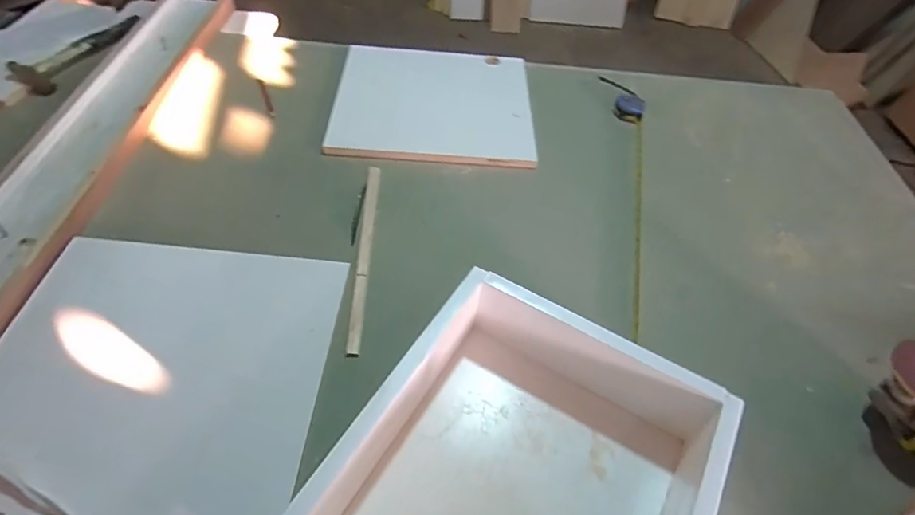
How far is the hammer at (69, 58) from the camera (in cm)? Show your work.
Opposite edges: (6, 69), (140, 19)
Actual span across the line of sight ~ 30.7 cm
Span in pixels = sqrt((140 - 6)**2 + (69 - 19)**2) = 143 px
Focal length ~ 530 px
Distance from the camera = focal length * actual span / span in pixels = 530 * 30.7 / 143 = 113.8 cm
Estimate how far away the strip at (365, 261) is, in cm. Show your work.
Opposite edges: (372, 166), (350, 356)
Actual span across the line of sight ~ 30.8 cm
Span in pixels = sqrt((372 - 350)**2 + (356 - 166)**2) = 191 px
Distance from the camera = focal length * actual span / span in pixels = 530 * 30.8 / 191 = 85.5 cm
